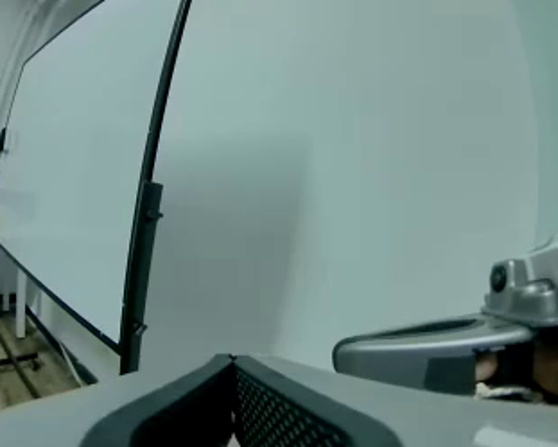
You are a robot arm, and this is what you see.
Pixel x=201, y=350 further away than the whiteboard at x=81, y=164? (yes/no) Yes
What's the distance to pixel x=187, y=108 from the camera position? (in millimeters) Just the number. 1038
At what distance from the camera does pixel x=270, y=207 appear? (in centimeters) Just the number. 85.3
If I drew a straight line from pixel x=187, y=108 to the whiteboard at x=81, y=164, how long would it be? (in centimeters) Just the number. 62.9
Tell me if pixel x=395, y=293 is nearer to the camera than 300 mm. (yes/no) No
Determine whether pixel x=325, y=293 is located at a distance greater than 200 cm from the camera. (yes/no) No
